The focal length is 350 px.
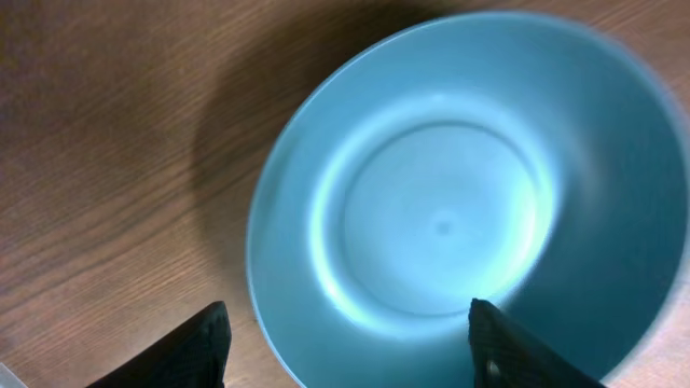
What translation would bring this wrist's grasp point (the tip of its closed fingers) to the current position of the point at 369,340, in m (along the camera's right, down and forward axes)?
(0.016, 0.051, 0.108)

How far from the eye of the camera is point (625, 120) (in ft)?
0.51

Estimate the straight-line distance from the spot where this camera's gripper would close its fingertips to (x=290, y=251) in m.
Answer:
0.09

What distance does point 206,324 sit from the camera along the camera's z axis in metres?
0.08

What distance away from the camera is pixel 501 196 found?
0.648 feet

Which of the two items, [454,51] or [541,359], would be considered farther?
[454,51]

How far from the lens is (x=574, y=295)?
18.6cm

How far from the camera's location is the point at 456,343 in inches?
8.16

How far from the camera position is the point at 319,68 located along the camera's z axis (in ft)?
0.58

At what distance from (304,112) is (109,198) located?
12.7cm

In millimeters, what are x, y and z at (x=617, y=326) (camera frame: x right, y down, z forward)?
(133, 65, 168)

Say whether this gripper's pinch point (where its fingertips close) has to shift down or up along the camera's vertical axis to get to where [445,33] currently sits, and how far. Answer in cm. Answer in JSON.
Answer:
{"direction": "up", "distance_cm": 9.6}

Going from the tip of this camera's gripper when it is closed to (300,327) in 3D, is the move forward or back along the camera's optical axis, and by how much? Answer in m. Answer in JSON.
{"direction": "forward", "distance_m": 0.081}

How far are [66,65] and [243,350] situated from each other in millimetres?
182

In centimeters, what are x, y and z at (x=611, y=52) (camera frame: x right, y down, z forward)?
(10.4, -5.4, 13.3)

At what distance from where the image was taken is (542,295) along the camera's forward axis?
0.20 metres

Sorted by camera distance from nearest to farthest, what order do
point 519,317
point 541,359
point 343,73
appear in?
point 541,359, point 343,73, point 519,317

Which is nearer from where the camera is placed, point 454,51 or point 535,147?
point 454,51

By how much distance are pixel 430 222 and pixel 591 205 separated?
0.08 m

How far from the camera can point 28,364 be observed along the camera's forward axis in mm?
208

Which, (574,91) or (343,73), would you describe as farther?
(574,91)

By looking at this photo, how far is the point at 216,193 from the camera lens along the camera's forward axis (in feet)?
0.62

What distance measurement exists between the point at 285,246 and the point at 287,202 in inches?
0.90

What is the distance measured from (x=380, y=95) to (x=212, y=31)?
88mm

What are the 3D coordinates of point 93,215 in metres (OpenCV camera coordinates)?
(-0.136, 0.012, 0.189)

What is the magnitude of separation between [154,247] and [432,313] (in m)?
0.17

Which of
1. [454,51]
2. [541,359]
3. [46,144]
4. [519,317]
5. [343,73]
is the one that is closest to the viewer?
[541,359]
